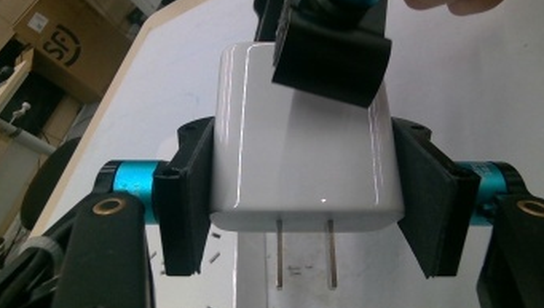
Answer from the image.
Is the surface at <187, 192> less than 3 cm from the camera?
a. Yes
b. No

b

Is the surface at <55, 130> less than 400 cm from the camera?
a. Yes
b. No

a

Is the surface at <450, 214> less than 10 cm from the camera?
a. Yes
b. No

a

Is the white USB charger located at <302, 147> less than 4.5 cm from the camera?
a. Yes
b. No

b

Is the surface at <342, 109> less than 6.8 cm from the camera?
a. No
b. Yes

a

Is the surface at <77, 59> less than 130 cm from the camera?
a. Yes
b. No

b

